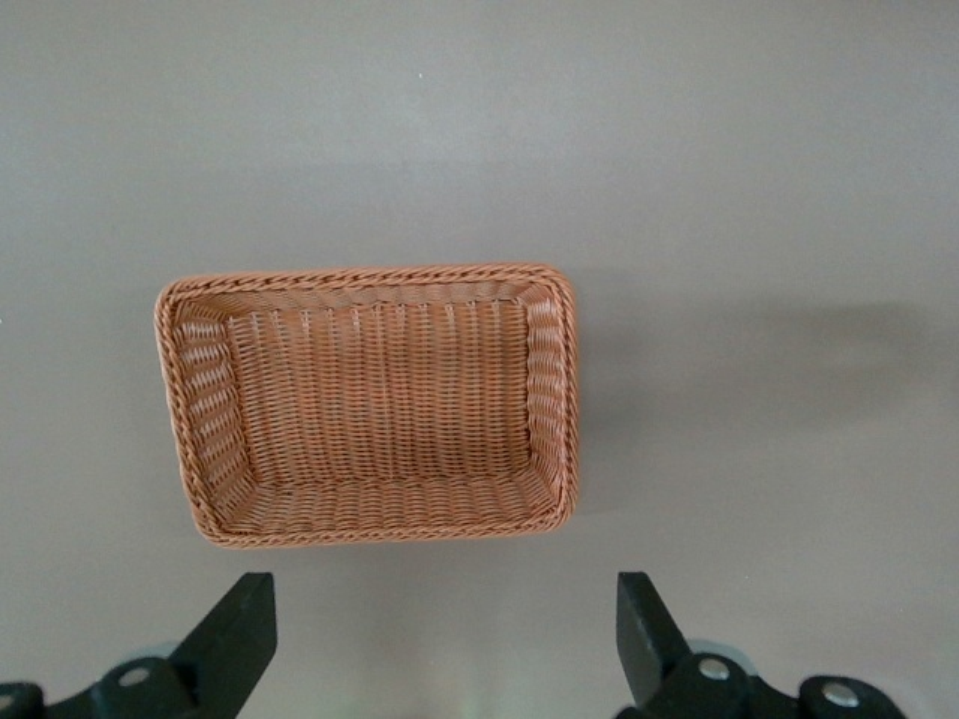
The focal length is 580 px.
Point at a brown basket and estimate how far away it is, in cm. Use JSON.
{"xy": [354, 405], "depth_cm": 55.1}
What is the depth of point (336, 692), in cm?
63.0
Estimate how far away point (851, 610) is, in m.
0.632
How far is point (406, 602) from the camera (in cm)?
60.8
